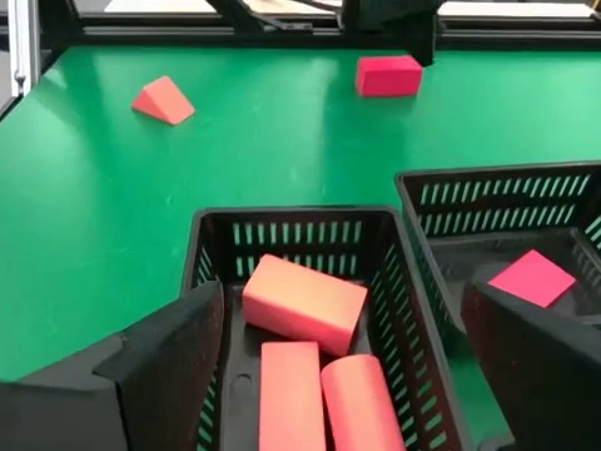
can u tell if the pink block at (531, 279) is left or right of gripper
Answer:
right
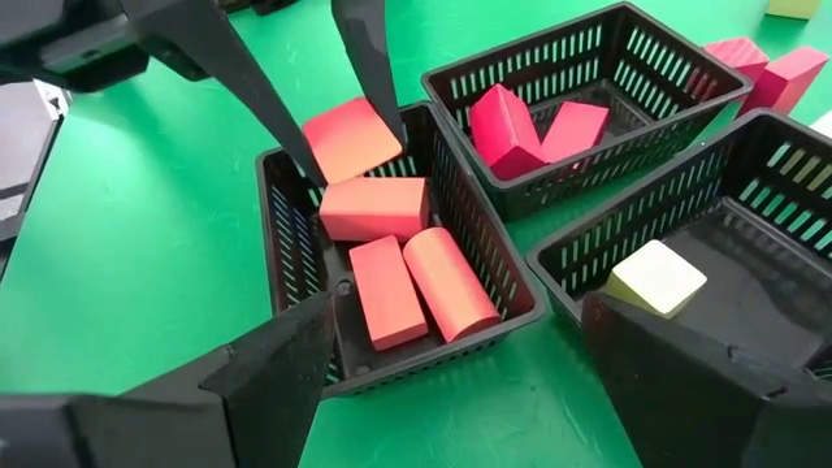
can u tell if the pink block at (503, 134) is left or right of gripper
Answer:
right
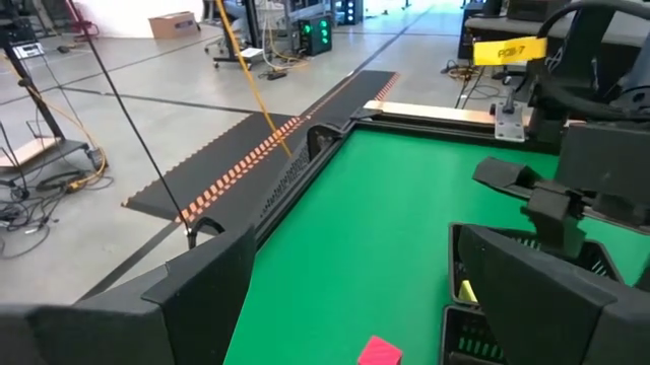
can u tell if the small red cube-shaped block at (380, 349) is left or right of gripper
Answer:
right
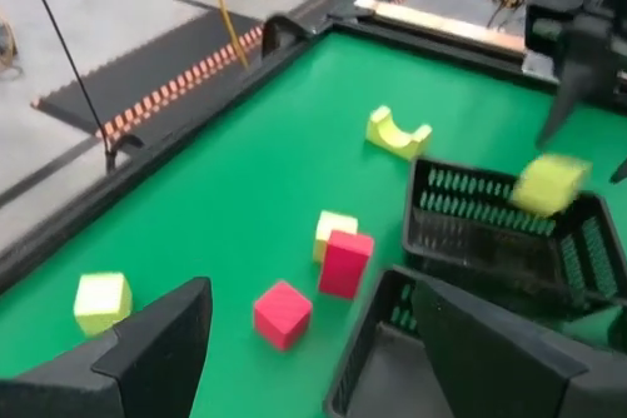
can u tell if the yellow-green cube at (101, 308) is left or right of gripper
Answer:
left
